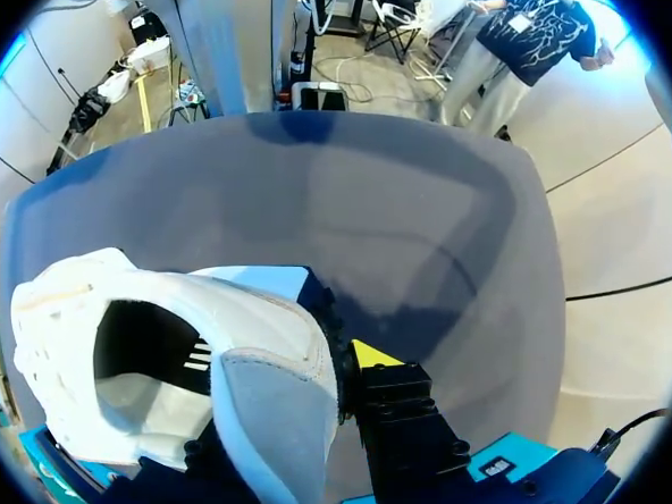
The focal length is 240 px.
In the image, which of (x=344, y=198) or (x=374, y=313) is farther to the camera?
(x=344, y=198)

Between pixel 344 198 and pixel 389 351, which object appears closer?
pixel 389 351

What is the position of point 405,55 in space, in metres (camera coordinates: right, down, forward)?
(0.653, -1.781, 1.564)

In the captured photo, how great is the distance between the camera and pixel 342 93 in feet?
2.88

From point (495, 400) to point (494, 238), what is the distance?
0.970ft

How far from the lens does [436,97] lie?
150.5cm

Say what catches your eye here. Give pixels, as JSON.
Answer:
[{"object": "heel collar", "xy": [267, 345]}]

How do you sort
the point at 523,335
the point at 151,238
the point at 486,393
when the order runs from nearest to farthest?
the point at 151,238, the point at 486,393, the point at 523,335

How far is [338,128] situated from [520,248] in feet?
1.34

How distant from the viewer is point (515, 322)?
1.108ft

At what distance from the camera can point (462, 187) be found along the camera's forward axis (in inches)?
14.43

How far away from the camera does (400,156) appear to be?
0.35m

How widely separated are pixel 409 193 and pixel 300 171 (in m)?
0.16

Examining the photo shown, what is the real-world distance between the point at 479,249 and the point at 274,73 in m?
0.71

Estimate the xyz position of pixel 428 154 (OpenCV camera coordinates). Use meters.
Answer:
(0.160, -0.165, 0.367)

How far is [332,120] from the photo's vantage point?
34.7cm

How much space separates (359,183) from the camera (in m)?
0.33

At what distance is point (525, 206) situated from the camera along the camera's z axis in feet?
1.31
